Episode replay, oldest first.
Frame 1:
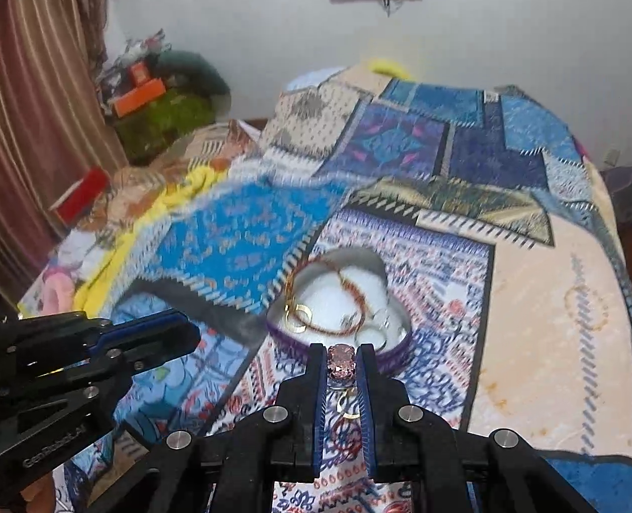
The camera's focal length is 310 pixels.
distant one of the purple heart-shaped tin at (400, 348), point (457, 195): Point (457, 195)
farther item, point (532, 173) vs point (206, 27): Point (206, 27)
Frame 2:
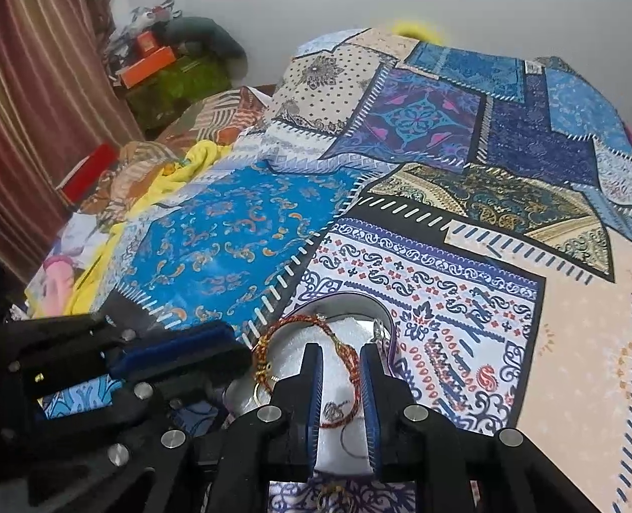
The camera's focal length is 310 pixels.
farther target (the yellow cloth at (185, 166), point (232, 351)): The yellow cloth at (185, 166)
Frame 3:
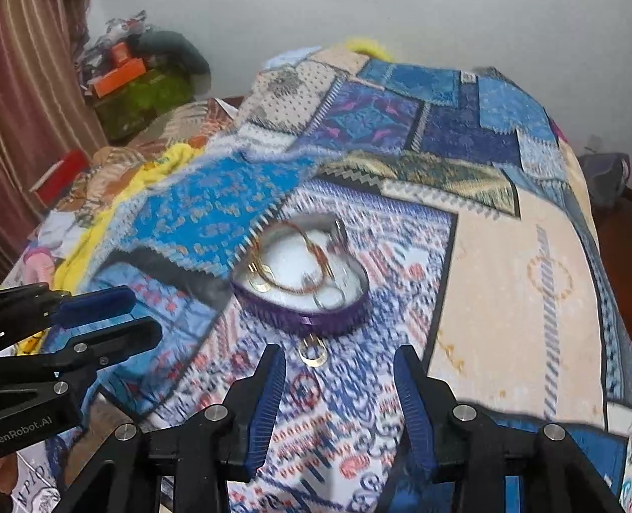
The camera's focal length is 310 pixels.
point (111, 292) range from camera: 15.4 centimetres
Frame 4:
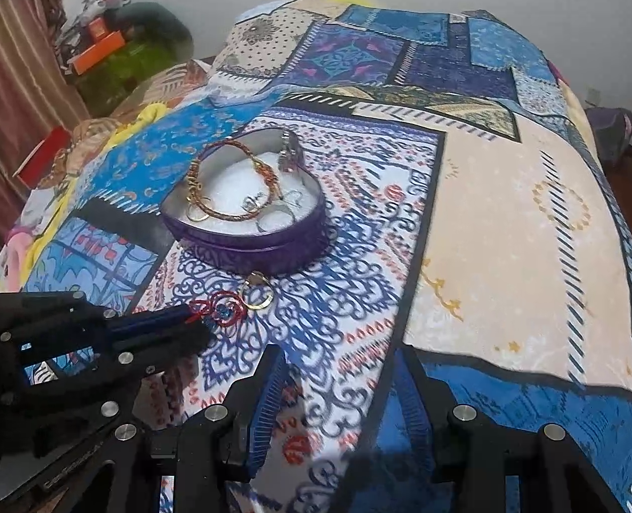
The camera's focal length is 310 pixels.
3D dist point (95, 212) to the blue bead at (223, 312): 18.3 centimetres
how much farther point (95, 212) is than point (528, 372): 11.4 centimetres
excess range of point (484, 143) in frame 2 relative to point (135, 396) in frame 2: 29.3 centimetres
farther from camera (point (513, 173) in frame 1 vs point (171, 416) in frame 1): Point (513, 173) in frame 1
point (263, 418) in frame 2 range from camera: 7.3 centimetres
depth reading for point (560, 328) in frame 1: 19.7 centimetres
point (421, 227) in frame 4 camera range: 18.0 centimetres
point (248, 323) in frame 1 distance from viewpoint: 25.3 centimetres
